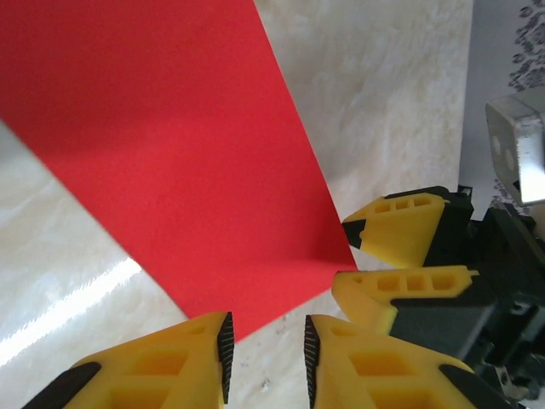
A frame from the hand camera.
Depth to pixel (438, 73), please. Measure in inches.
Approximately 15 in.
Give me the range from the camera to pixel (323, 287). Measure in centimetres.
Approximately 20 cm.
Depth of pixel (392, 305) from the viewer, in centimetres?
Approximately 14 cm.
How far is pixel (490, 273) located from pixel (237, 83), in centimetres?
Approximately 14 cm.
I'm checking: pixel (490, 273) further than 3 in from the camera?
Yep.
